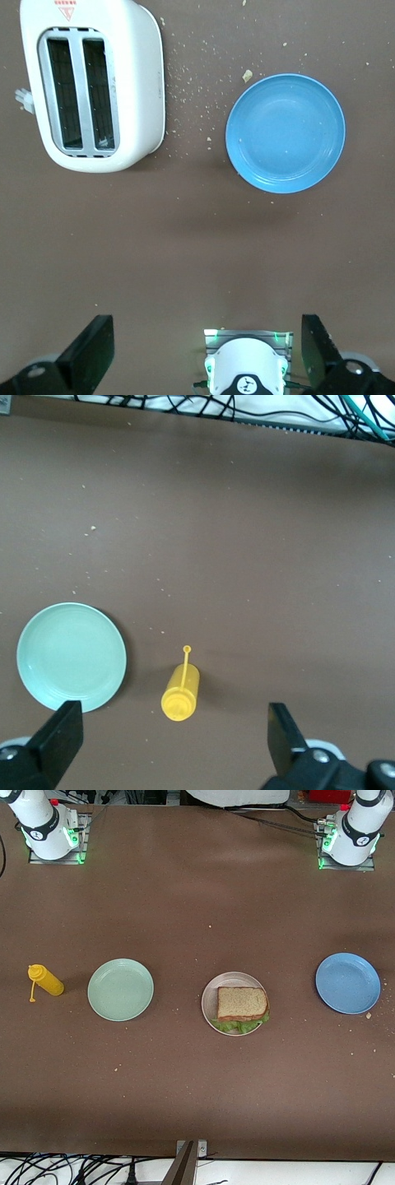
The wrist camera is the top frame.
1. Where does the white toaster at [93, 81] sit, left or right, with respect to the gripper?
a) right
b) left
b
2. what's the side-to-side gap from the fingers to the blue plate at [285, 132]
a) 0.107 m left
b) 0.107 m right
b
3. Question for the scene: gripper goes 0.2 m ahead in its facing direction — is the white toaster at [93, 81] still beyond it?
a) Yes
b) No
a
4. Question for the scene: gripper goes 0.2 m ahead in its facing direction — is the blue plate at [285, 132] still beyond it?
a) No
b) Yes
b
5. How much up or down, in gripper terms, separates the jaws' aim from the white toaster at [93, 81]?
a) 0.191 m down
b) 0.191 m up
b
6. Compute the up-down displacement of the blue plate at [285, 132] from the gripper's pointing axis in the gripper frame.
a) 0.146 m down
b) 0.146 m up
b
